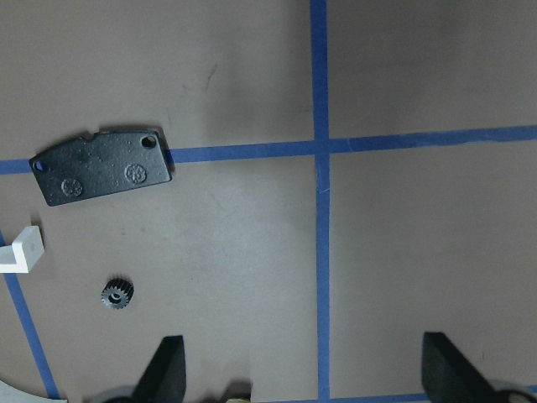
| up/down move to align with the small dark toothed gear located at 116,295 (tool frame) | down: 3.1 cm |
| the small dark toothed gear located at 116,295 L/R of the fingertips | left |
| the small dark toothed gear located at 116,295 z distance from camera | 30.4 cm |
